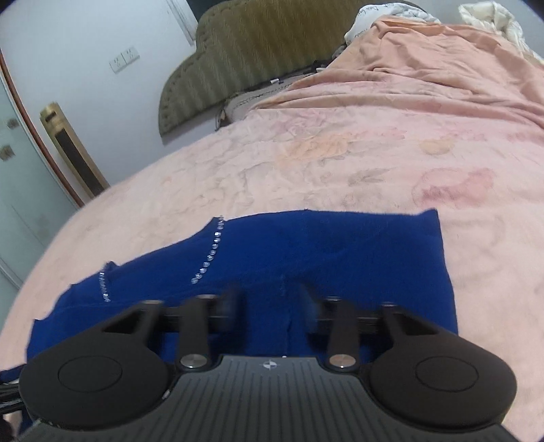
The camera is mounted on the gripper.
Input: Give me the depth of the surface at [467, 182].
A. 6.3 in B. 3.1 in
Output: A
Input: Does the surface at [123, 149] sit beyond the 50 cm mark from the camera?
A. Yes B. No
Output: A
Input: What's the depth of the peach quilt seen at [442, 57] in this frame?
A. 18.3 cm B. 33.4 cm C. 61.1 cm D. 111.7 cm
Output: B
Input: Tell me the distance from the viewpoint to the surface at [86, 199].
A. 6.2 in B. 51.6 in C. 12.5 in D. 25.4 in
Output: B
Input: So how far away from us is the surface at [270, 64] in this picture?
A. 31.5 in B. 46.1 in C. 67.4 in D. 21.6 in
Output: B
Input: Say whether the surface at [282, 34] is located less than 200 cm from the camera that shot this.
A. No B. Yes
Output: B
